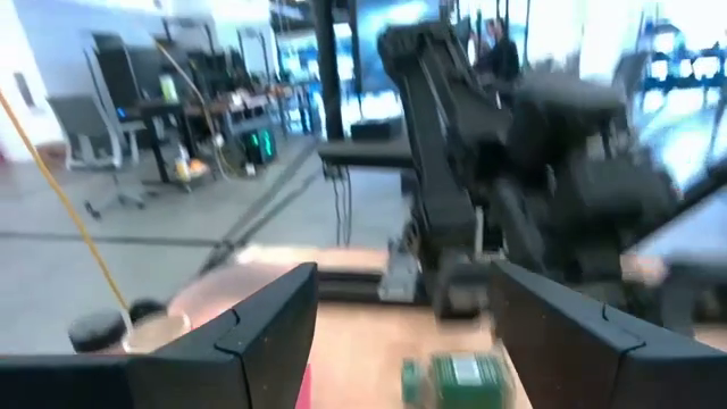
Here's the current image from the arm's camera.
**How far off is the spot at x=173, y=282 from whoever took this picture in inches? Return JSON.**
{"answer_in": 89.4}

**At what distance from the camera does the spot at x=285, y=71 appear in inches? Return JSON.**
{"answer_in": 201.5}

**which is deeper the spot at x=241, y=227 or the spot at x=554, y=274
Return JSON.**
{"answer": "spot at x=241, y=227"}

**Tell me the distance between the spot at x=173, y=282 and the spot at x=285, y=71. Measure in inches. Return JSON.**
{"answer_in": 146.0}

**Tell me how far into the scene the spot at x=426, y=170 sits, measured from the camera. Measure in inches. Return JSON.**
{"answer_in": 18.9}

